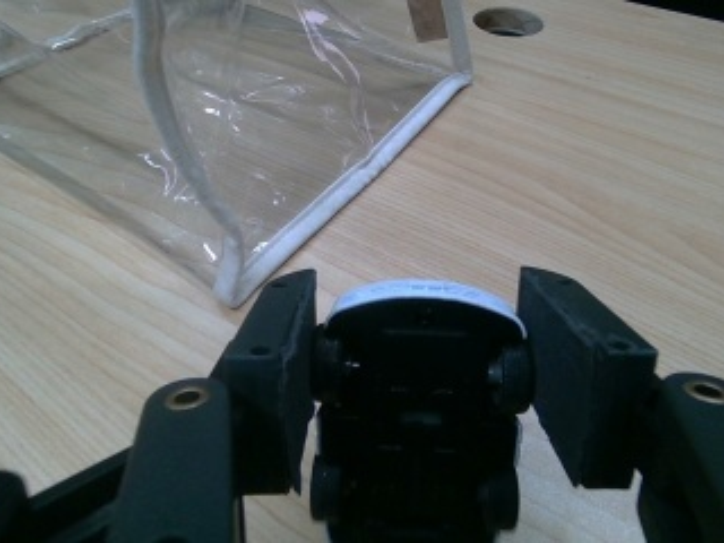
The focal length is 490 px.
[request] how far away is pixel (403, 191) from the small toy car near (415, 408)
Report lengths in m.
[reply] Close to 0.150 metres.
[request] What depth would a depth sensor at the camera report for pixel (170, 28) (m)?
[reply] Around 0.342 metres.
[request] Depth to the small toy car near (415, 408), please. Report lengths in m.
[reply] Somewhere near 0.091 metres.
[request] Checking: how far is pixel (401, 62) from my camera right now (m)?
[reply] Depth: 0.303 metres.
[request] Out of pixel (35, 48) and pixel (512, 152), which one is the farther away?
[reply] The farther one is pixel (35, 48).
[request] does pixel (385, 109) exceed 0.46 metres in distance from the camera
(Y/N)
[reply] N
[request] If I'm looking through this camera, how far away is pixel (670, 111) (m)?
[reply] Approximately 0.267 metres.
